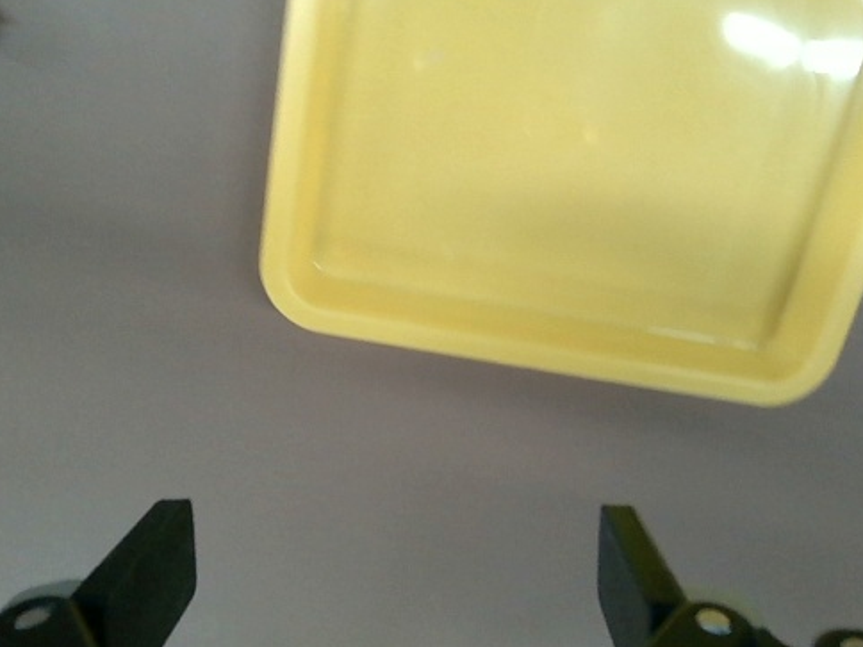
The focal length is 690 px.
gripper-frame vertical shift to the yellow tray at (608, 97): up by 12.8 cm
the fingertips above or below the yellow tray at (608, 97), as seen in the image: below
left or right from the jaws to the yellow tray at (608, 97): right
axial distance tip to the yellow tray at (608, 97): 23.0 cm
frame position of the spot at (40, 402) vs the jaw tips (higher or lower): higher
